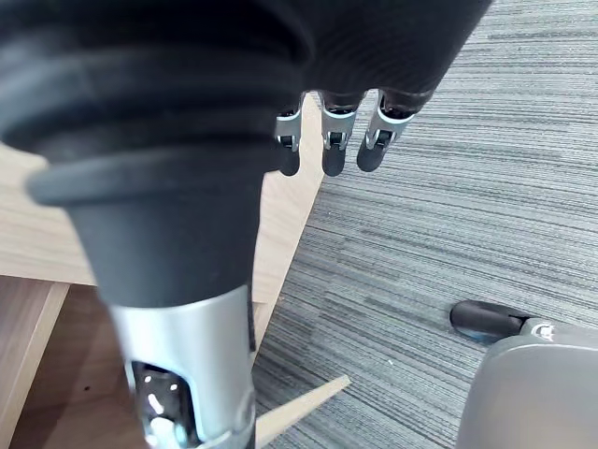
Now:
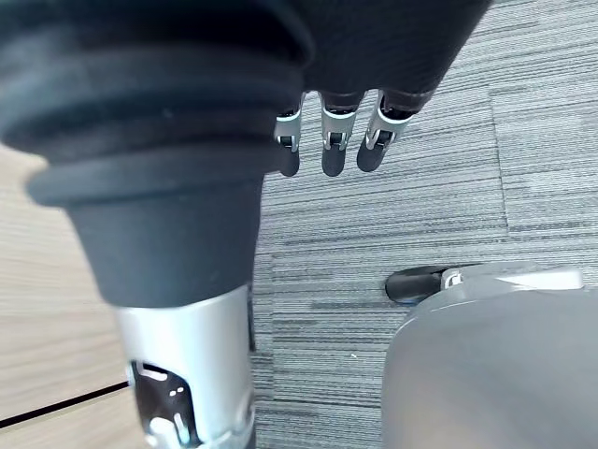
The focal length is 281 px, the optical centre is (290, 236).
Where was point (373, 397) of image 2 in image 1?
[396, 407]
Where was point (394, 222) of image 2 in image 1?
[489, 248]
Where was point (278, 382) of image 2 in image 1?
[311, 353]
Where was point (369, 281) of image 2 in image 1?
[436, 298]
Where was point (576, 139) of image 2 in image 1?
out of view
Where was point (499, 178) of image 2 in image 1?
out of view
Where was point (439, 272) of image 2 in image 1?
[520, 318]
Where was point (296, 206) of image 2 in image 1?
[386, 198]
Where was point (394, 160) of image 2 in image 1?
[515, 182]
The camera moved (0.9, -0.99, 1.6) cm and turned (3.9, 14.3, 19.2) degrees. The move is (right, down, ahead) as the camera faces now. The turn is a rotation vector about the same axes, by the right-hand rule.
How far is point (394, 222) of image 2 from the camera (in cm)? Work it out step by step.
In image 1: (489, 248)
Lens distortion: small
Without the rotation = (489, 248) rotated by (-3.9, -14.3, -19.2) degrees = (396, 217)
Parallax in y = 217 - 222 = -5 px, too small to triangulate
Depth ≈ 58.4 cm
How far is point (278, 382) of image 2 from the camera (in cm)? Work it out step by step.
In image 1: (311, 353)
Lens distortion: small
Without the rotation = (311, 353) rotated by (-3.9, -14.3, -19.2) degrees = (283, 373)
Parallax in y = 373 - 382 = -9 px, too small to triangulate
Depth ≈ 60.5 cm
